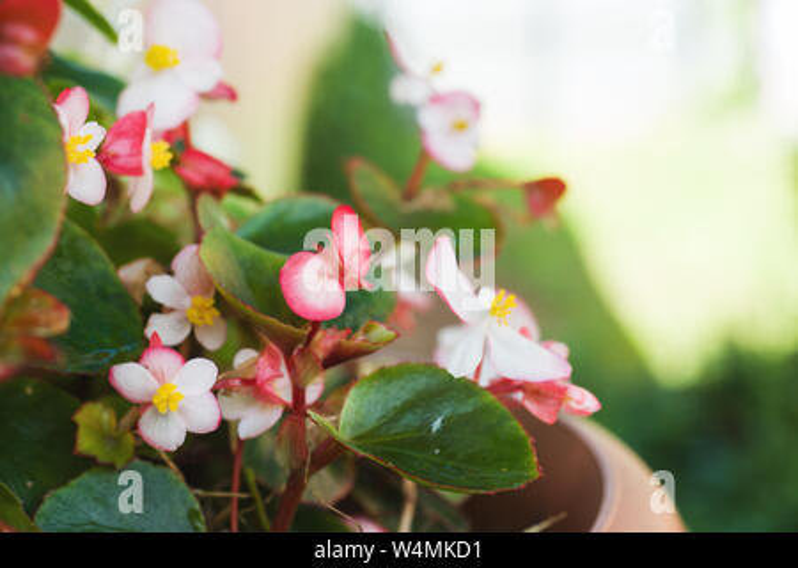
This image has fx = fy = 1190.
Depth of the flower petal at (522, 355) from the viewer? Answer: ~27.0 cm
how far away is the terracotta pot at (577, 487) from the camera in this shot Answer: ~34.4 cm
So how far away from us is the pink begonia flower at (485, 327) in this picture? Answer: ~27.4 cm
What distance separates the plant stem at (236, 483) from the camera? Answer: ~27.9 cm
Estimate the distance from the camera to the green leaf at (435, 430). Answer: ~26.5 cm
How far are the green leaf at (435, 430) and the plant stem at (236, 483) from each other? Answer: ~5.1 cm
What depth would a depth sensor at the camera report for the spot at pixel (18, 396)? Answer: ~28.4 cm
